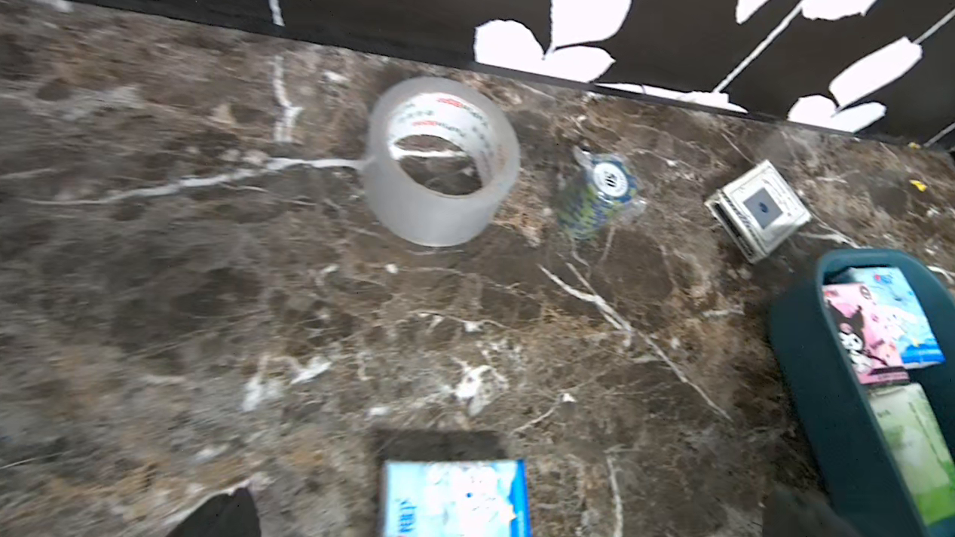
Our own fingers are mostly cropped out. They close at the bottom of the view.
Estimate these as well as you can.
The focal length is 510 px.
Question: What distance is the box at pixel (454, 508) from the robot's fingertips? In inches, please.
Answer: 6.7 inches.

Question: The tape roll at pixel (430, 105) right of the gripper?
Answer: Nope.

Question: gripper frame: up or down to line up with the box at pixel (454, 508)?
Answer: Down.

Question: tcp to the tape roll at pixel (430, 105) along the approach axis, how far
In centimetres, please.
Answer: 28.6 centimetres.

